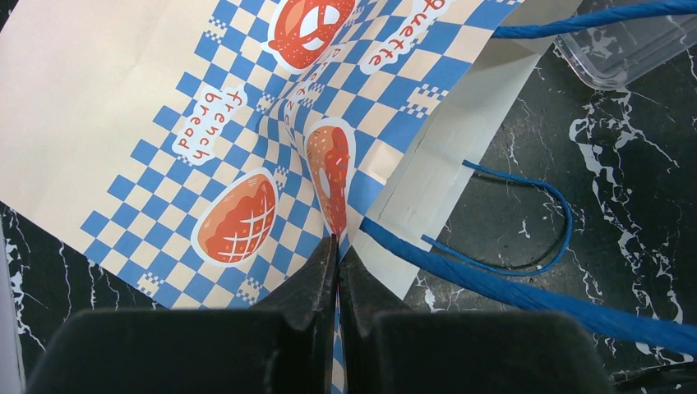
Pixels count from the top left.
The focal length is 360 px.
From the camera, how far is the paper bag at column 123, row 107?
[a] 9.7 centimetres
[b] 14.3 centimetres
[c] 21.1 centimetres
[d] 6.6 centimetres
[c] 21.1 centimetres
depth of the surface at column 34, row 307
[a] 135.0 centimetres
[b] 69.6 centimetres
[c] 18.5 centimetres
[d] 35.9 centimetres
[d] 35.9 centimetres
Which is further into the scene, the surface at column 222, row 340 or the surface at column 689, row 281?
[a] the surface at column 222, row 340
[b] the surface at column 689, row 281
[b] the surface at column 689, row 281
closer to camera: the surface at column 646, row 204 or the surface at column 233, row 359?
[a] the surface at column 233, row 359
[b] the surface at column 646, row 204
[a] the surface at column 233, row 359
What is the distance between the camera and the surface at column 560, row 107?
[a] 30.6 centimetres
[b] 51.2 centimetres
[a] 30.6 centimetres
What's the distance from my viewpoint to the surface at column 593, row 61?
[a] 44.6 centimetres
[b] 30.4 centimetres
[b] 30.4 centimetres
